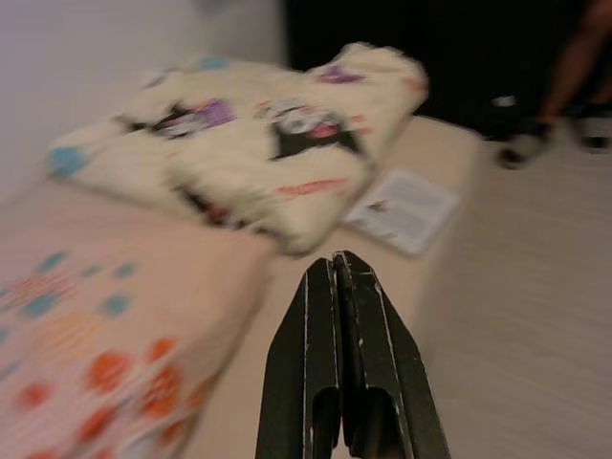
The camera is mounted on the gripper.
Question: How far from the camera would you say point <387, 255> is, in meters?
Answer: The depth is 0.699 meters.

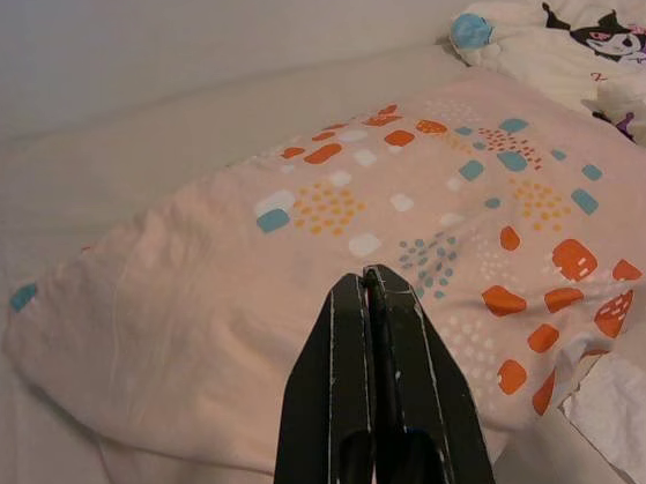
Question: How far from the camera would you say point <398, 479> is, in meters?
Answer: The depth is 0.071 meters.

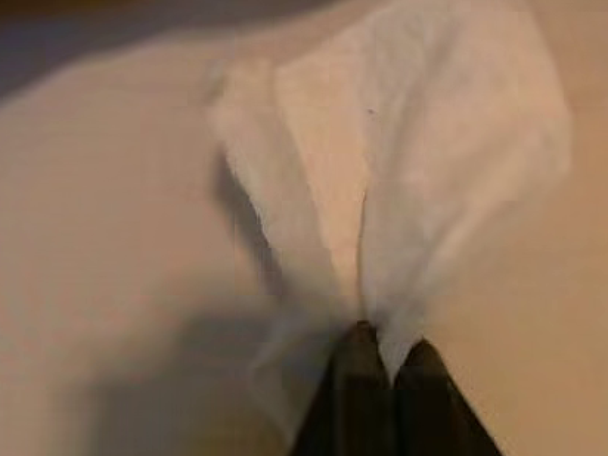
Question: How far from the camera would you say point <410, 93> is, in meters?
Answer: The depth is 0.105 meters.

